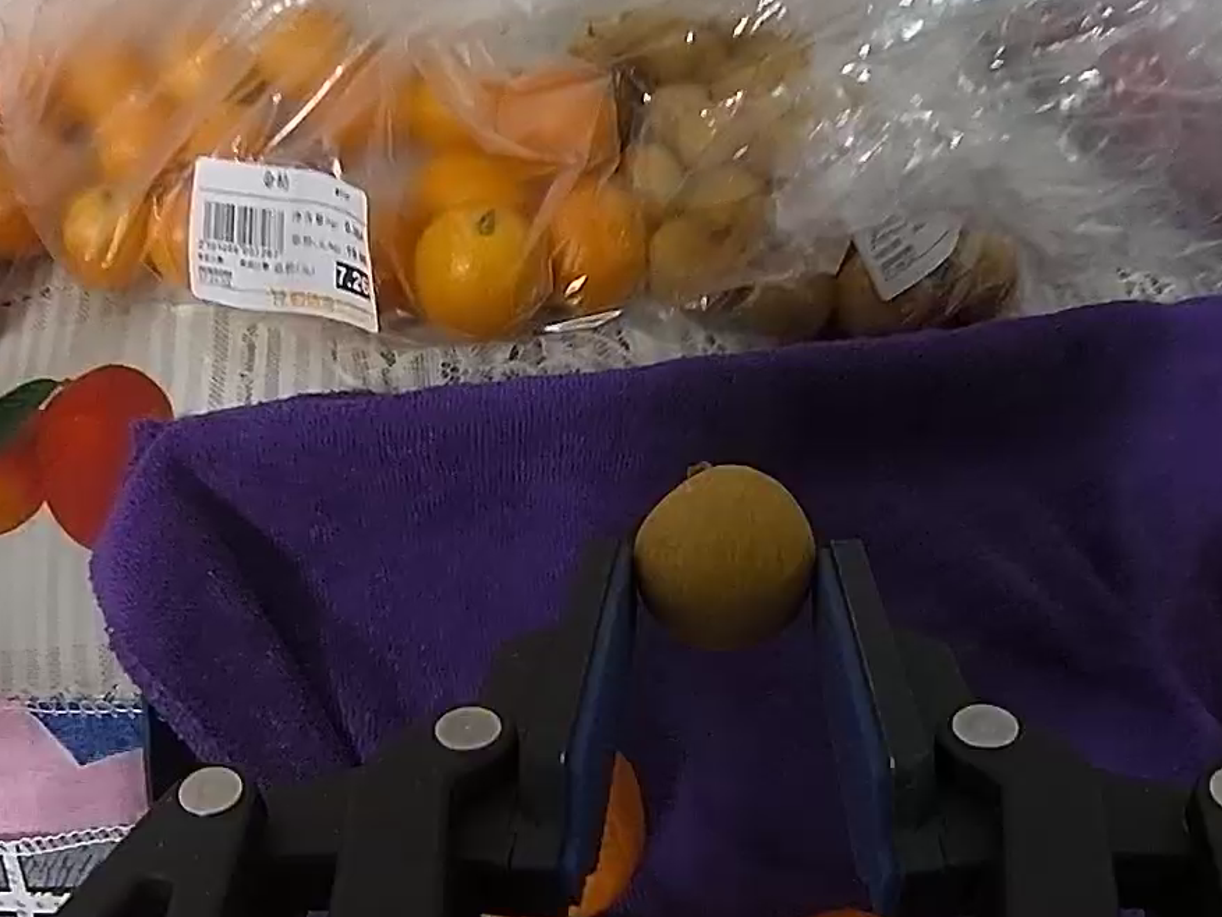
est. distance the white price label at (284, 245) to the brownish-tan round fruit at (723, 552):
14cm
the white price label at (284, 245) distance to camera:
18cm
the brownish-tan round fruit at (723, 552) range from camera:
11cm
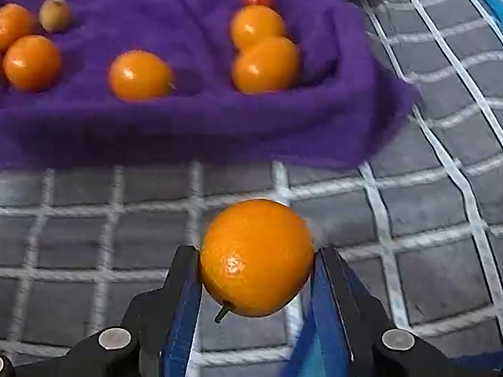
the round orange mandarin at (257, 256) distance to camera:
11cm
